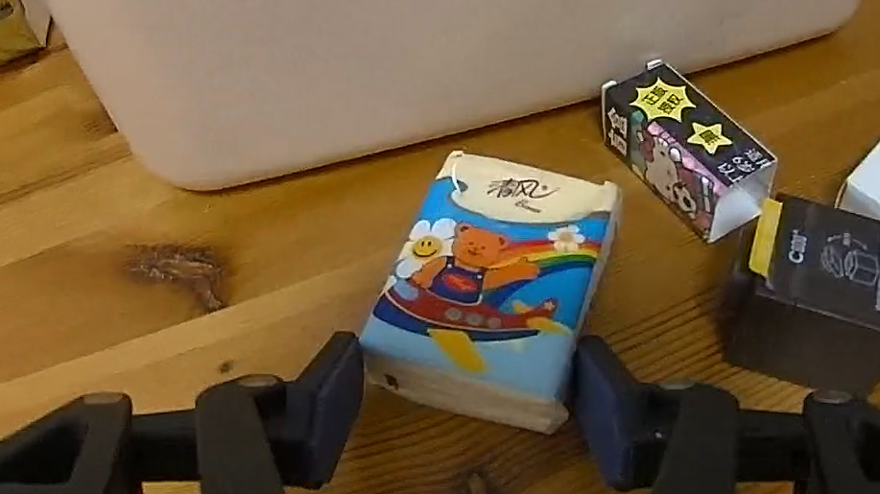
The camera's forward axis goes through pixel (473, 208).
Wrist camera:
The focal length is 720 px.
<question>Please provide the camera-relative position of the cartoon tissue pack as an (x, y, z) triple in inches, using the convention x forward, y left, z up.</question>
<answer>(6.2, -0.2, -0.9)</answer>
